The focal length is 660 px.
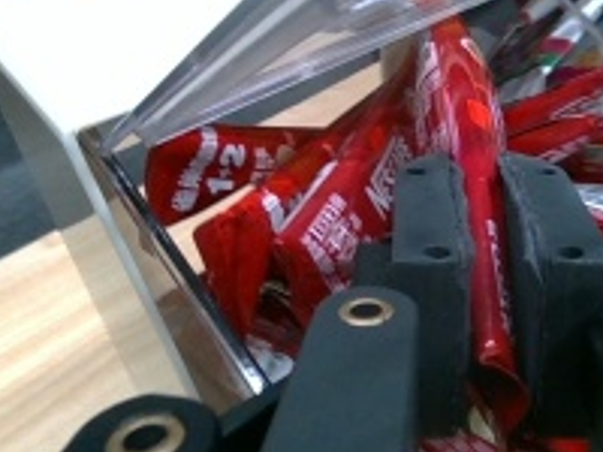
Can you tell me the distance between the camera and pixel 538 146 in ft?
0.456

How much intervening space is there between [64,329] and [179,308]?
31.0cm

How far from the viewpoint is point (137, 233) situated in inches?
4.98

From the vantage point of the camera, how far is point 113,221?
12.5cm

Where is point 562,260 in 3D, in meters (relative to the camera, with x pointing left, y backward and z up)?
(-0.030, -0.072, -0.004)

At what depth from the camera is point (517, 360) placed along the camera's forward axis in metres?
0.080

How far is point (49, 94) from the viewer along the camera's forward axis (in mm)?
124

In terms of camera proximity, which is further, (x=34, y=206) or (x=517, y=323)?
(x=34, y=206)

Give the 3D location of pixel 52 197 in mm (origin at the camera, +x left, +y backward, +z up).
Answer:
(59, -169, 7)

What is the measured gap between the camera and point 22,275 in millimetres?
447

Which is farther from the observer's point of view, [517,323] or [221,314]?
[221,314]

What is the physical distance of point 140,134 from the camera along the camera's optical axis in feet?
0.388

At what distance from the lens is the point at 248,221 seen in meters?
0.126

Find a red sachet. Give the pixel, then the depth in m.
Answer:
[480,185], 0.099 m

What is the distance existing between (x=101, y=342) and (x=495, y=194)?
0.344m

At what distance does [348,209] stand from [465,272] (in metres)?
0.046

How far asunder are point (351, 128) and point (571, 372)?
0.308 feet

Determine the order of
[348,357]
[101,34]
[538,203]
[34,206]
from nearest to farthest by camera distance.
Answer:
[348,357] < [538,203] < [101,34] < [34,206]
